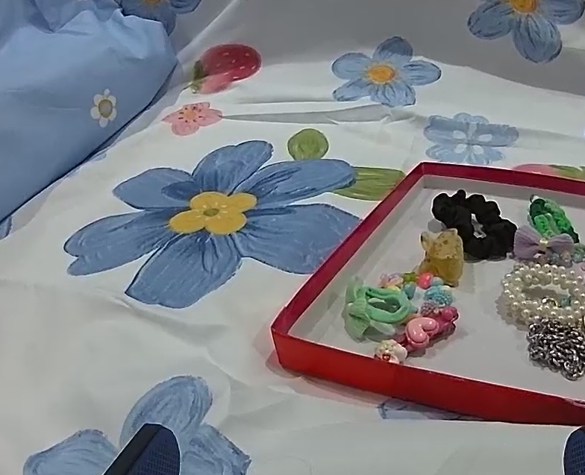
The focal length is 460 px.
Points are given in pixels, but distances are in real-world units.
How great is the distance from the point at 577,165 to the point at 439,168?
158 mm

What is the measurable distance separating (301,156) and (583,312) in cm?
34.5

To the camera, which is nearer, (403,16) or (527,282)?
(527,282)

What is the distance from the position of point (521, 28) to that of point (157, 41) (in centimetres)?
53.8

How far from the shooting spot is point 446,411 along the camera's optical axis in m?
0.21

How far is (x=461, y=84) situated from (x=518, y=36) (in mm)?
112

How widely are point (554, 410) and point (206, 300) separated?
0.758ft

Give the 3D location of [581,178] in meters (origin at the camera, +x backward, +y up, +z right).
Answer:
(-0.405, 0.070, 0.292)

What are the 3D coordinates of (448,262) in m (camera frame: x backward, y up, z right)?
(-0.309, -0.017, 0.109)

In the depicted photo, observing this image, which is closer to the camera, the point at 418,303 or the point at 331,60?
the point at 418,303

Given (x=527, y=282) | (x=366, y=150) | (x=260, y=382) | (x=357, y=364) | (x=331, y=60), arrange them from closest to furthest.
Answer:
1. (x=357, y=364)
2. (x=260, y=382)
3. (x=527, y=282)
4. (x=366, y=150)
5. (x=331, y=60)

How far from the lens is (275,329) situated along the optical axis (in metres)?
0.26

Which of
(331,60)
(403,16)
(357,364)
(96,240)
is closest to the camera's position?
(357,364)

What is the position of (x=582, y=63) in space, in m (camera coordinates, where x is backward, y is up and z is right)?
(-0.521, 0.261, 0.388)

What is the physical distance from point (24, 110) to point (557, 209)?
0.61 meters

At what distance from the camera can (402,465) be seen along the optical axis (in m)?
0.15

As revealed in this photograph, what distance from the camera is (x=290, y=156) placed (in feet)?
1.69

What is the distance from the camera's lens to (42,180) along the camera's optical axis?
51.2cm

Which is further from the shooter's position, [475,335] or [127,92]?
[127,92]

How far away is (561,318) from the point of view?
0.24m

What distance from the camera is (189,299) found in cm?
32.3

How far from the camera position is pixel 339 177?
0.46 m

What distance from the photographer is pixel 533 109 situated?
0.54m
